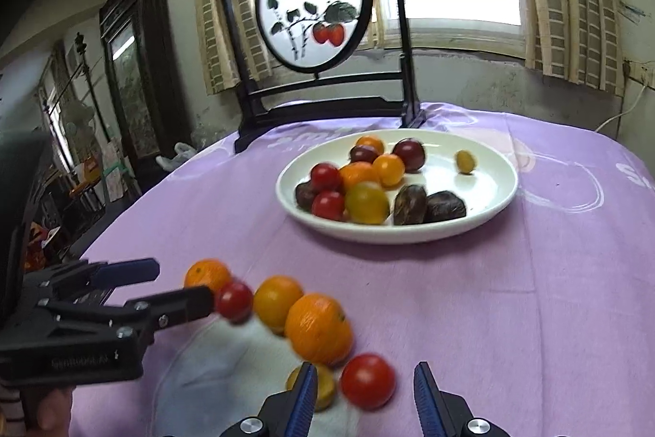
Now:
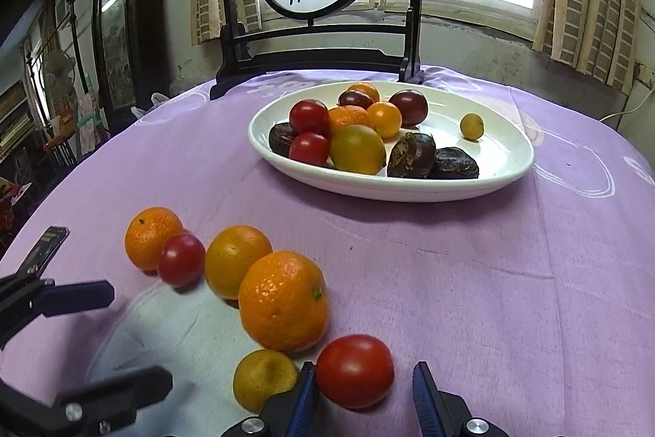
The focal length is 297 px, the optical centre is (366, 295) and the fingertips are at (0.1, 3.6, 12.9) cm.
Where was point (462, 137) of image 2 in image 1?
[458, 173]
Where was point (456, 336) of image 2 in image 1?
[448, 347]
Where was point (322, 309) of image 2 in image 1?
[345, 332]
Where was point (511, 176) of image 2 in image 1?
[496, 208]
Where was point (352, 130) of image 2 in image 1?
[361, 187]
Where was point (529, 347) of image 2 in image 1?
[510, 351]
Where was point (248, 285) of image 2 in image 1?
[293, 319]
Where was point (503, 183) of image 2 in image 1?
[490, 215]
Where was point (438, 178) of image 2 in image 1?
[431, 221]
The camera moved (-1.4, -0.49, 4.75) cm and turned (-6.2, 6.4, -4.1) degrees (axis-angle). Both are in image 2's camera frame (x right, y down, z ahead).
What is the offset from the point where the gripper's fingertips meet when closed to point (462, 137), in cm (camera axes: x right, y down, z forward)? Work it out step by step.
Match in image 1: (458, 173)
Lens distortion: too large to triangulate
Depth by eye: about 25.5 cm
Right of the camera: about 9.6 cm
Down from the camera: about -15.7 cm
From the fingertips = (right, down, depth) - fingertips = (9.6, -15.7, 25.5) - (0.1, 3.6, 12.9) = (9.5, -19.3, 12.6) cm
Would the fingertips close on that exact spot? no
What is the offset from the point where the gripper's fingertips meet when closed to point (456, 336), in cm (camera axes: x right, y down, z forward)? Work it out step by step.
Match in image 1: (448, 347)
Lens distortion: small
Without the rotation = (448, 347) rotated by (6.2, -6.4, 4.1) degrees = (410, 318)
Disparity in x = 410 - 456 = -46 px
Pixels from centre = 410 - 366 = 44 px
Depth = (focal length * move right - pixels from centre * move ahead) / disparity = (297 * (-1.4) - 44 * 4.75) / (-46) = (-415.8 - 209) / (-46) = -624.8 / (-46) = 13.6 cm
Right of the camera: about 4.3 cm
Down from the camera: about 2.0 cm
From the fingertips = (right, down, depth) - fingertips = (4.3, 2.0, 13.6) - (0.1, 3.6, 12.9) = (4.2, -1.6, 0.7) cm
Would the fingertips close on that exact spot? maybe
